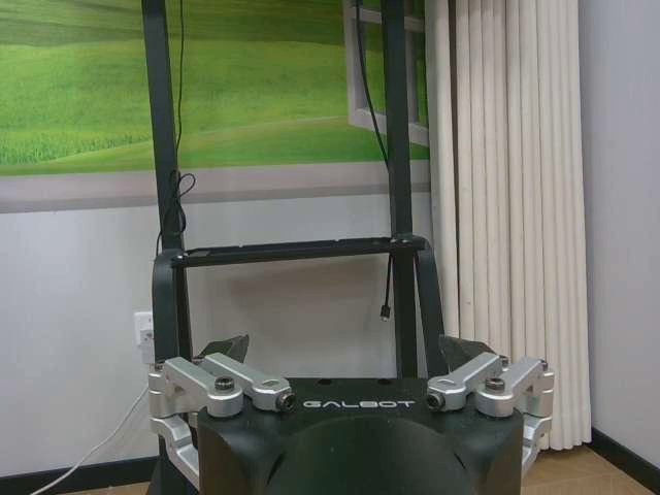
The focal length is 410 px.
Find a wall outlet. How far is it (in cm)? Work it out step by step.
Pixel: (142, 319)
Edges: (143, 311), (145, 363)
Size in the image = sqrt((145 - 143)**2 + (363 - 311)**2) = 52 px
True size ~ 12.4 cm
Depth = focal length * true size / size in the image = 410 * 12.4 / 52 = 97.8 cm
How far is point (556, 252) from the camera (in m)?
0.98
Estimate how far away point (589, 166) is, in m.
0.99
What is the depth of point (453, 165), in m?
0.95
